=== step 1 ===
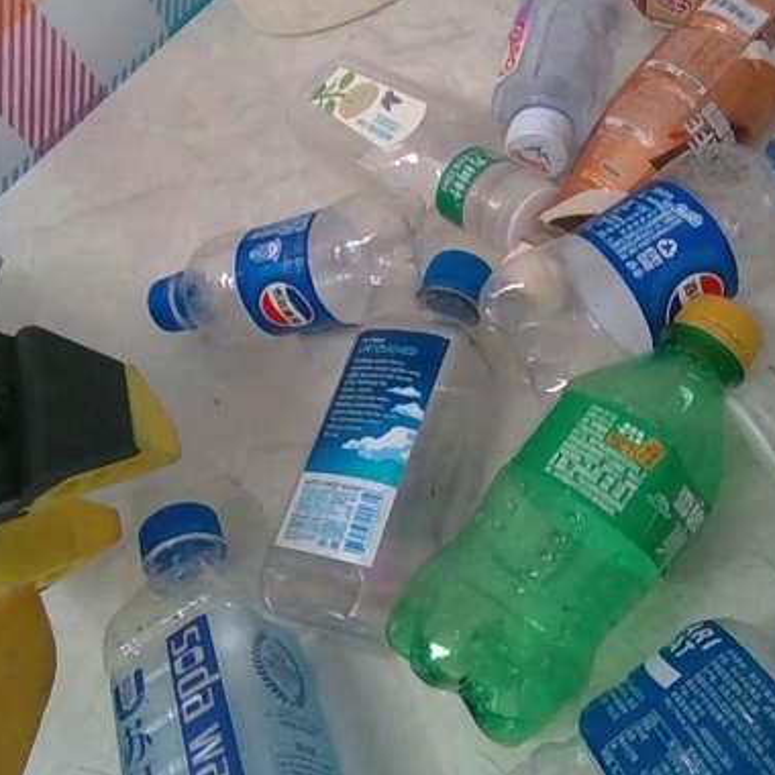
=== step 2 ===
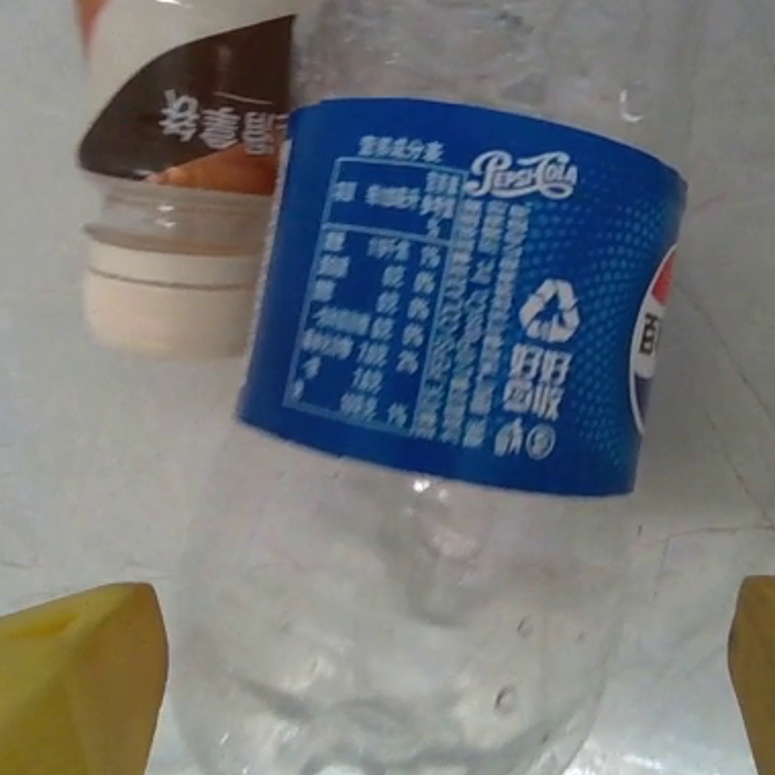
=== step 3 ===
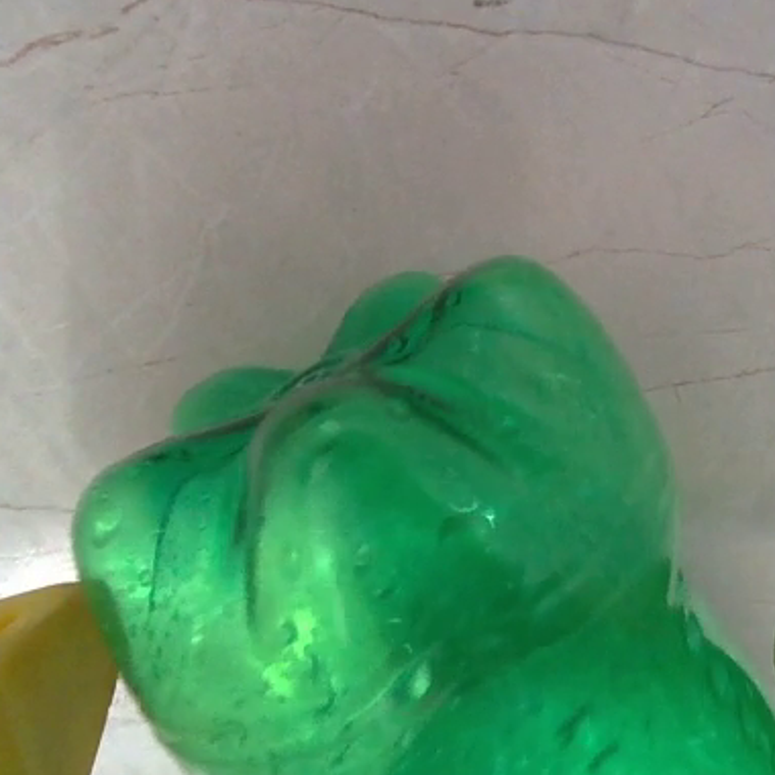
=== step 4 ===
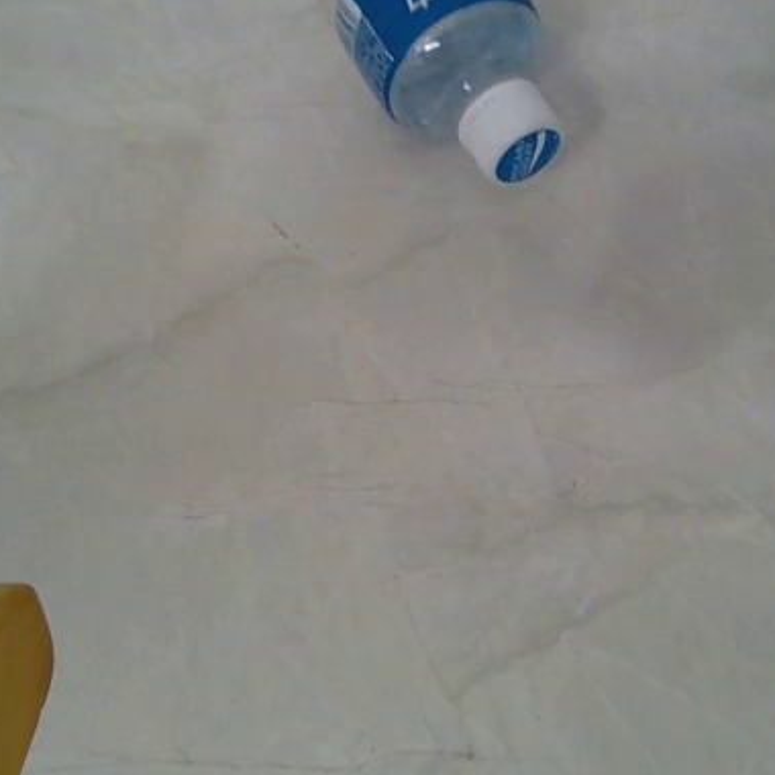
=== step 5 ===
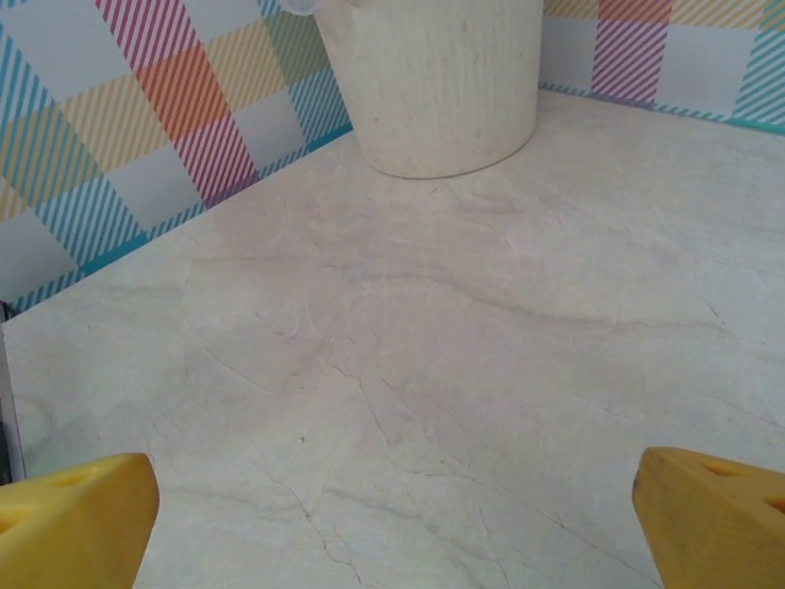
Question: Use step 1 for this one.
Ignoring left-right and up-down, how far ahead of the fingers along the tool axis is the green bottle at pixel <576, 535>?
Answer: 11.5 centimeters

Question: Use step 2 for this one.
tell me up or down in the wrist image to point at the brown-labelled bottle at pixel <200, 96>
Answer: up

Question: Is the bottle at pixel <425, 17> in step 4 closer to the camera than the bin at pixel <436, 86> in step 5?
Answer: yes

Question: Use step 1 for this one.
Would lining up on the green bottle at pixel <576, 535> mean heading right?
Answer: yes

